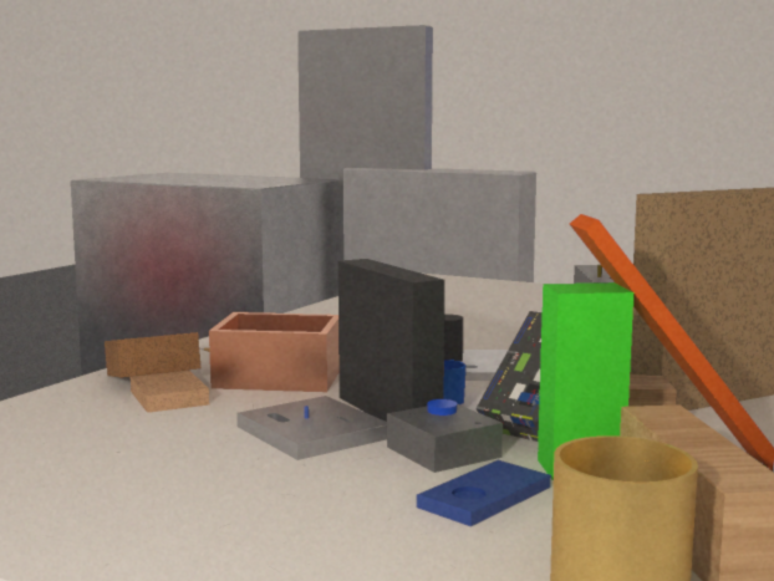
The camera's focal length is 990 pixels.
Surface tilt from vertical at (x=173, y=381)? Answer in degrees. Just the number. 90
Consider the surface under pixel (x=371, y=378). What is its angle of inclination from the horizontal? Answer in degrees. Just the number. 90
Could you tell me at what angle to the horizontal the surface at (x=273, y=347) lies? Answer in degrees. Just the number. 90
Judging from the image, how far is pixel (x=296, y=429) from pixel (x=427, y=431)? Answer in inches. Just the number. 5
